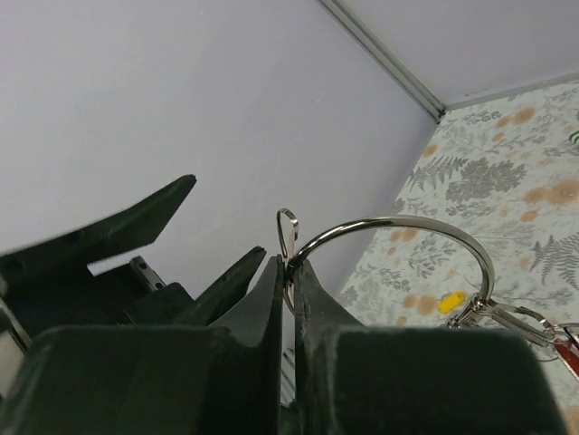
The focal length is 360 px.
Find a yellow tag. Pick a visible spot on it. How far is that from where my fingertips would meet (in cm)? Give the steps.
Where the fingertips would meet: pixel (291, 266), depth ~ 14.9 cm
Yellow tag: pixel (455, 299), depth ~ 55.1 cm
Forward = object depth - fingertip depth = 55.1 - 14.9 = 40.2 cm
Right of the fingertips ~ 25.5 cm
Down from the fingertips ~ 10.3 cm
Distance = sqrt(forward**2 + right**2 + down**2) = sqrt(40.2**2 + 25.5**2 + 10.3**2) = 48.7 cm
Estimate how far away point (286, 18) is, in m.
0.775
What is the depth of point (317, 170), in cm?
84.2
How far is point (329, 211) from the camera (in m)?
0.864
